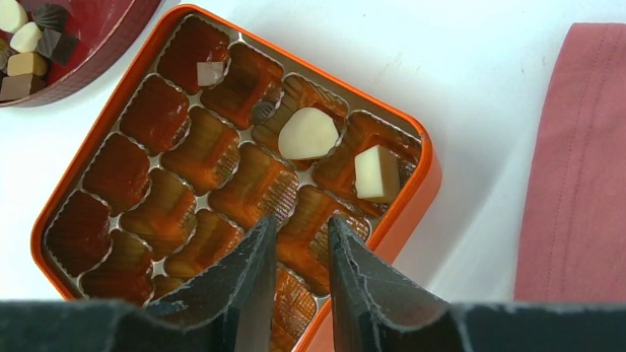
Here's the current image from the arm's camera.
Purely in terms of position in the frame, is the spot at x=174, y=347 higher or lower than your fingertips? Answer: The spot at x=174, y=347 is lower in the frame.
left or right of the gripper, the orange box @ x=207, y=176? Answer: From what I can see, left.
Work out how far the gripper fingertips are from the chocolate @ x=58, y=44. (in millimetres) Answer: That's about 314 millimetres.
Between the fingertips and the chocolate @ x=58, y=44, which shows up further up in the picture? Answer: The chocolate @ x=58, y=44 is further up in the picture.
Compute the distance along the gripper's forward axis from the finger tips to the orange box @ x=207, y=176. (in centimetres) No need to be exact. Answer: Looks like 9 centimetres.
